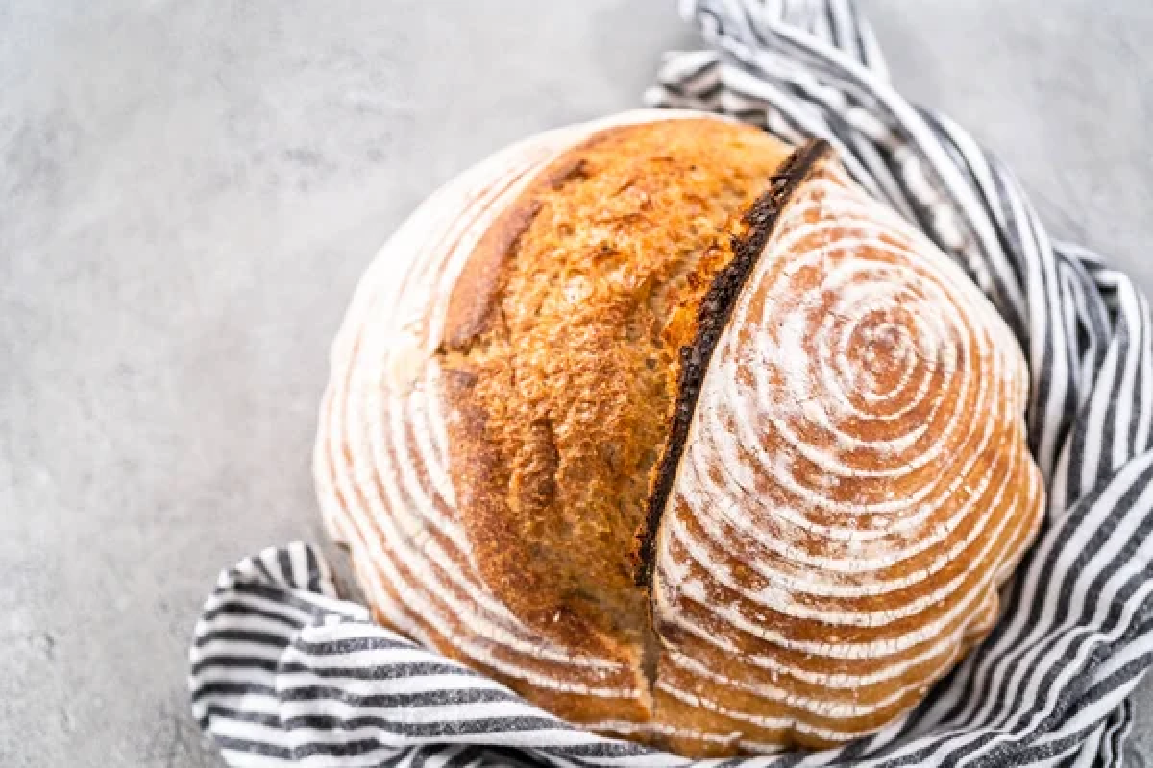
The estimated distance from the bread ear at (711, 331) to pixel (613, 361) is 35 mm.
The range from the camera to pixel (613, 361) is 508 mm.
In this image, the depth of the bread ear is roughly 491 mm.
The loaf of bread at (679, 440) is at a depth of 493 mm.
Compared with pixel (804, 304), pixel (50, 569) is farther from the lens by 123 mm.
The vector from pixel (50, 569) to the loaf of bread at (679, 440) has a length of 279 mm.
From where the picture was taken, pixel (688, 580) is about 507 mm away.
